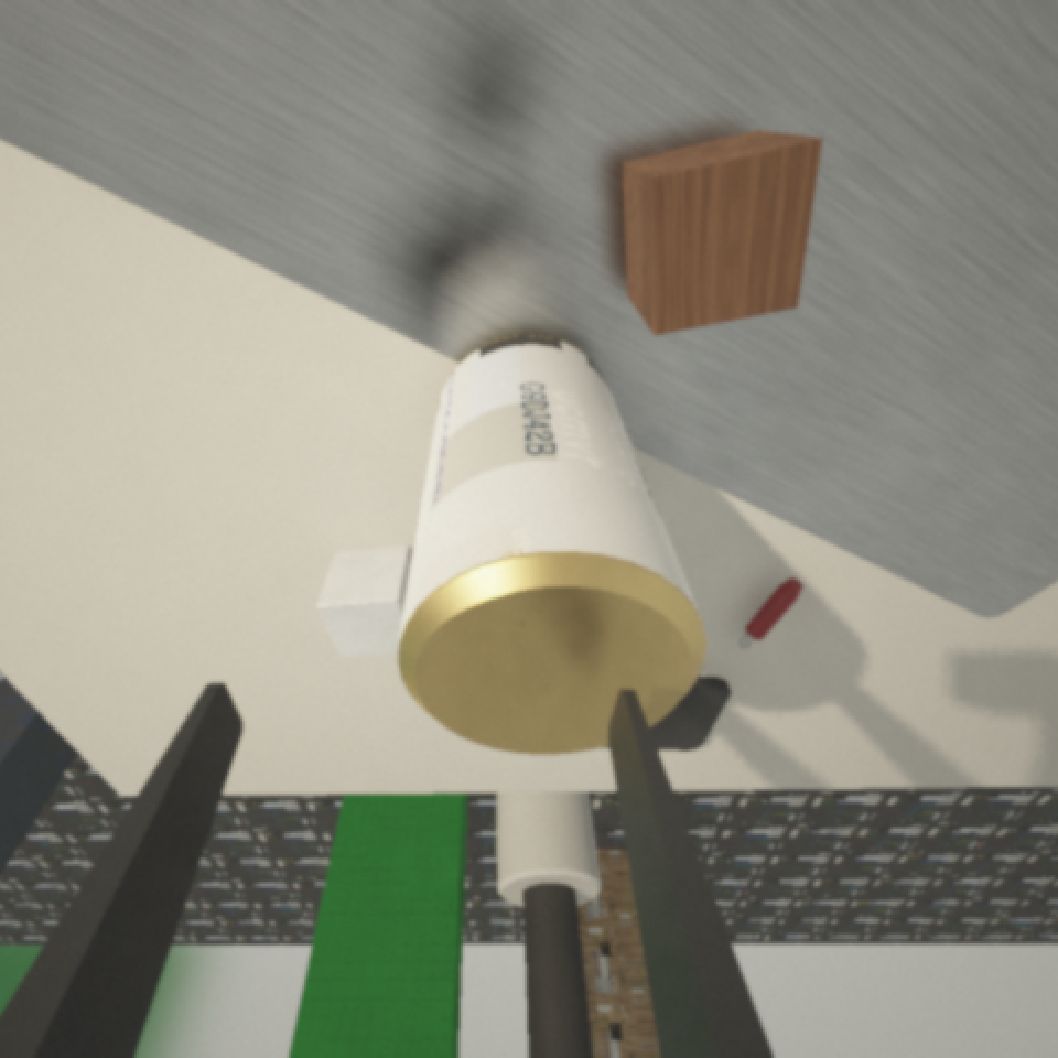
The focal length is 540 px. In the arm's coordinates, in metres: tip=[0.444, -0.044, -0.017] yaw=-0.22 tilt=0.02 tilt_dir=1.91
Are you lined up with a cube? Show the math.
Cube: at (719, 228)
Going straight down, the gripper lands at: (428, 673)
Error right in the image: about 0.068 m
Error up in the image: about 0.070 m
Image right, in the arm's axes = (cos(yaw), sin(yaw)) = (cos(-0.22), sin(-0.22)) = (0.976, -0.218)
Image up, in the arm's axes = (-sin(yaw), cos(yaw)) = (0.218, 0.976)
Move = error right * image right + error up * image up = 0.068 * (0.976, -0.218) + 0.070 * (0.218, 0.976) = (0.082, 0.053) m
Goal = tip + move = (0.444, -0.044) + (0.082, 0.053) = (0.526, 0.009) m
Length of the move = sqrt(0.082^2 + 0.053^2) = 0.098 m
Lined up (within 0.02 m)? 0.098 >= 0.02, so no
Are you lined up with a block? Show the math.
Block: at (366, 600)
Going straight down, the gripper lands at: (428, 673)
Error right in the image: about -0.036 m
Error up in the image: about -0.072 m (measured parallel to the ground, though from here the point appears above the landing spot)
Image right, in the arm's axes = (cos(yaw), sin(yaw)) = (cos(-0.22), sin(-0.22)) = (0.976, -0.218)
Image up, in the arm's axes = (-sin(yaw), cos(yaw)) = (0.218, 0.976)
Move = error right * image right + error up * image up = -0.036 * (0.976, -0.218) + (-0.072) * (0.218, 0.976) = (-0.051, -0.062) m
Goal = tip + move = (0.444, -0.044) + (-0.051, -0.062) = (0.393, -0.106) m
Length of the move = sqrt((-0.051)^2 + (-0.062)^2) = 0.080 m
Lined up (within 0.02 m)? 0.080 >= 0.02, so no
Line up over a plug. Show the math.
Plug: at (772, 611)
Going straight down, the gripper lands at: (428, 673)
Error right in the image: about 0.154 m
Error up in the image: about -0.100 m (measured parallel to the ground, though from here the point appears above the landing spot)
Image right, in the arm's axes = (cos(yaw), sin(yaw)) = (cos(-0.22), sin(-0.22)) = (0.976, -0.218)
Image up, in the arm's axes = (-sin(yaw), cos(yaw)) = (0.218, 0.976)
Move = error right * image right + error up * image up = 0.154 * (0.976, -0.218) + (-0.100) * (0.218, 0.976) = (0.129, -0.131) m
Goal = tip + move = (0.444, -0.044) + (0.129, -0.131) = (0.573, -0.175) m
Length of the move = sqrt(0.129^2 + (-0.131)^2) = 0.184 m
Lined up already (within 0.02 m)? 0.184 >= 0.02, so no
